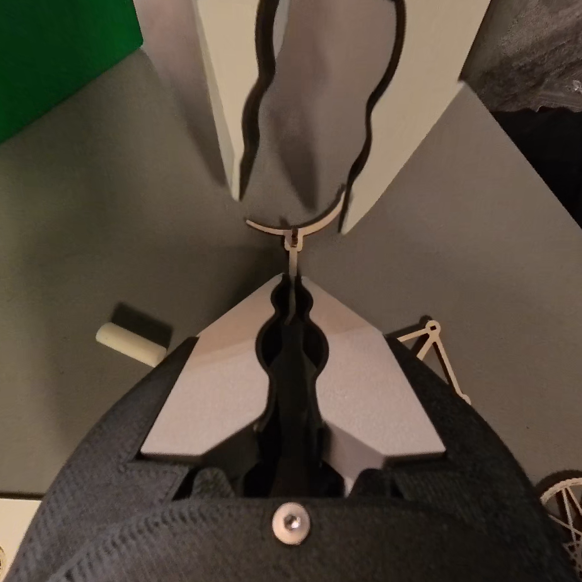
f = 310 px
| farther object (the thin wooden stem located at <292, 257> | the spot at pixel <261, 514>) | the thin wooden stem located at <292, 257> |
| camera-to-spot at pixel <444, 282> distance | 164 mm |
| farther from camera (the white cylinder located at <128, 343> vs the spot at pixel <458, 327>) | the spot at pixel <458, 327> |
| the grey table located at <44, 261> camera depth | 146 mm |
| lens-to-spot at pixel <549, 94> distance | 1135 mm |
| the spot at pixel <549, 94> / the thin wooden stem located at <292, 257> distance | 1495 mm |
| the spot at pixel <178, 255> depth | 153 mm |
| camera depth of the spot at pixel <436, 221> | 172 mm |
